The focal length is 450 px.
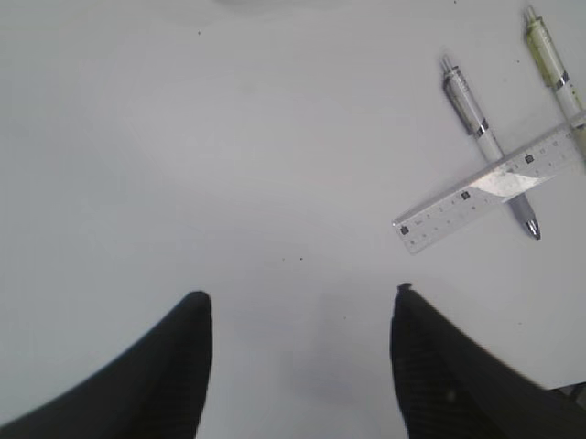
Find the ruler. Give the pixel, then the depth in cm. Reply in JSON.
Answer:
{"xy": [495, 188], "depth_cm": 32.3}

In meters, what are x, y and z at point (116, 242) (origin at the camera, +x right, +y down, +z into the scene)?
(-0.127, 0.028, 0.325)

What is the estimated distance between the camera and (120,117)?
0.32m

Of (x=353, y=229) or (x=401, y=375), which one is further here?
(x=353, y=229)

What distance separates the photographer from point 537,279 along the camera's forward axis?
0.33m

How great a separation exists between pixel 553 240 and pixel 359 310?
0.491ft

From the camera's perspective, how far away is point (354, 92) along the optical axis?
32.6 cm

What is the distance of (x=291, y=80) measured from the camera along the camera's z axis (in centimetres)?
32.5

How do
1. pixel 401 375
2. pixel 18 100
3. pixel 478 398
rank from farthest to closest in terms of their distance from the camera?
pixel 18 100, pixel 401 375, pixel 478 398

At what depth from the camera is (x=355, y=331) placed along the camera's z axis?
32.8 centimetres

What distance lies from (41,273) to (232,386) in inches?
6.23

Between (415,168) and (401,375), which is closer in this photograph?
(401,375)

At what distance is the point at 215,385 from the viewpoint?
328mm

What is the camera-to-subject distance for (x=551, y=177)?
1.076 feet

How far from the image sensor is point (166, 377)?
0.271ft

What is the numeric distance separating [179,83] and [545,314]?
1.024 ft

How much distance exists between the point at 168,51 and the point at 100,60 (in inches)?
1.90

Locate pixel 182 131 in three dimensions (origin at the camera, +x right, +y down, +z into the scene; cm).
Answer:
(-8.0, -5.3, 32.5)
